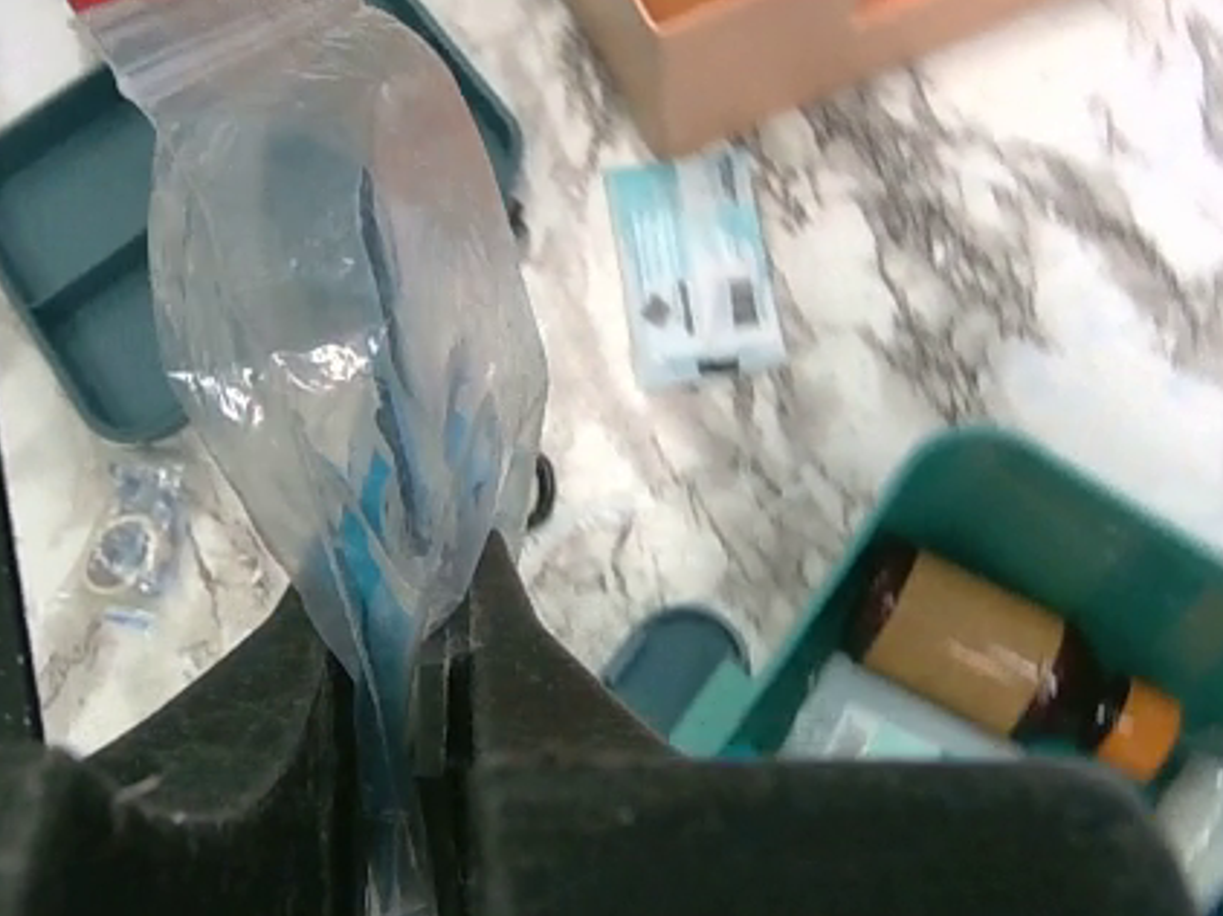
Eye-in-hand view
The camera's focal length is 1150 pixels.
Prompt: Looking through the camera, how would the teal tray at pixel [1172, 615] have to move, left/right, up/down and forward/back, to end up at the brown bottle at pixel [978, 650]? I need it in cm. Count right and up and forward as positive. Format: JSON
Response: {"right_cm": -3.7, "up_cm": -1.8, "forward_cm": 3.9}

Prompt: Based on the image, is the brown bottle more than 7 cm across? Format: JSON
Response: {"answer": false}

